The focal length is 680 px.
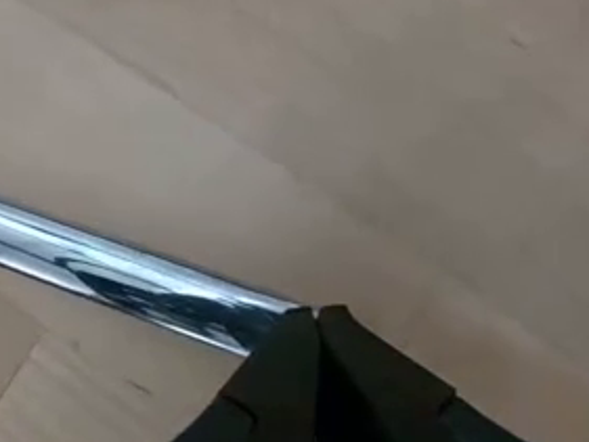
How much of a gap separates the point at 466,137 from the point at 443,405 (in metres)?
0.05

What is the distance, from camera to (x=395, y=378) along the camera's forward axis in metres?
0.08

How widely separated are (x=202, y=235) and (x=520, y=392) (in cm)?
5.7

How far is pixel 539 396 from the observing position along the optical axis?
0.354 ft

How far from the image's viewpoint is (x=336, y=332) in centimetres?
9.3

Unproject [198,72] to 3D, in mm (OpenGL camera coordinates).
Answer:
(-17, 25, -114)

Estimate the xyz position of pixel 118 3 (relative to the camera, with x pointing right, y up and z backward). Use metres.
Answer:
(-0.031, 0.038, -0.115)

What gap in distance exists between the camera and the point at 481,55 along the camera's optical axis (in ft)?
0.36

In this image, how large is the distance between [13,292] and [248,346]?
4.1cm

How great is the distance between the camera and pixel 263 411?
0.223 ft

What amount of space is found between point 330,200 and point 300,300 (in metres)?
0.02

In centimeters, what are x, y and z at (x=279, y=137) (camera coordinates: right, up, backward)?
(-0.3, 1.4, -11.2)

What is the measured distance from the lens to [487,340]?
0.11 metres

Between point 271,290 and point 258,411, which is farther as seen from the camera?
point 271,290

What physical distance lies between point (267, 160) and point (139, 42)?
0.100 ft

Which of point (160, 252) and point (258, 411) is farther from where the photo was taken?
point (160, 252)

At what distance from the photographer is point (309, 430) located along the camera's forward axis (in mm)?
65

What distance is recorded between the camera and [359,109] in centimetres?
11.2

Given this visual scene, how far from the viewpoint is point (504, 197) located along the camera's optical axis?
4.32 inches
